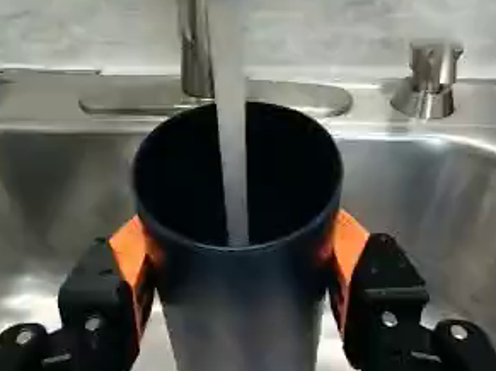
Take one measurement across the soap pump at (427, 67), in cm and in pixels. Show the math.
Physical span ≈ 6.5 cm
Endpoints: (420, 117), (431, 40)
Span in the image = √((431 - 420)² + (117 - 40)²) = 78 px
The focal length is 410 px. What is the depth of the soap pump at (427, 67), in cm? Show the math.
Distance from the camera = focal length × physical span / span in the image = 410 × 6.5 / 78 = 34.2 cm
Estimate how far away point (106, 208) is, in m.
0.395
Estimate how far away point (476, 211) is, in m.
0.330
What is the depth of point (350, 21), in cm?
41.0
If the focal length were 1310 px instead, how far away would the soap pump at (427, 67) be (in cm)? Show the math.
Distance from the camera = focal length × physical span / span in the image = 1310 × 6.5 / 78 = 109.2 cm
